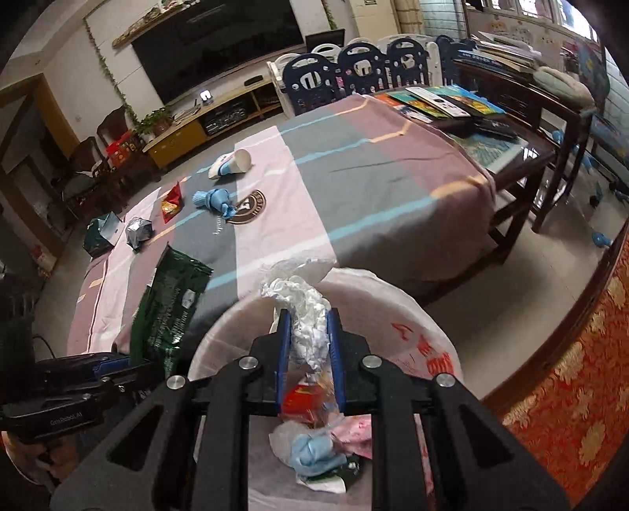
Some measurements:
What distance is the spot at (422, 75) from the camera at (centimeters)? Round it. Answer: 132
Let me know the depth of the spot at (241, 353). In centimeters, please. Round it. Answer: 28
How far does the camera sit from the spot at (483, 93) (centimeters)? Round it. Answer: 60
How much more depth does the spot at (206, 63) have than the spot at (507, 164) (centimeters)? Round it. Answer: 145
